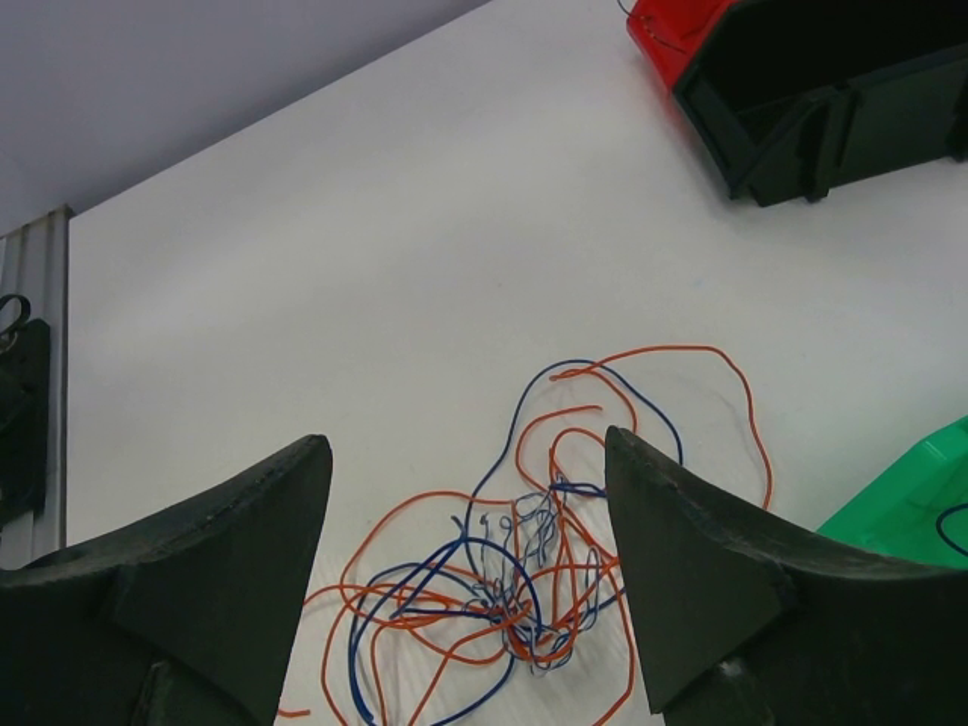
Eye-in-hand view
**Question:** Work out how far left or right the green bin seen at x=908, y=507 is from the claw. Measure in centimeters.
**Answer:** Should be 15.4 centimeters to the right.

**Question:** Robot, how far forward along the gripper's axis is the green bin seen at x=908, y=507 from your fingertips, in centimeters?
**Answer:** 1.4 centimeters in the pointing direction.

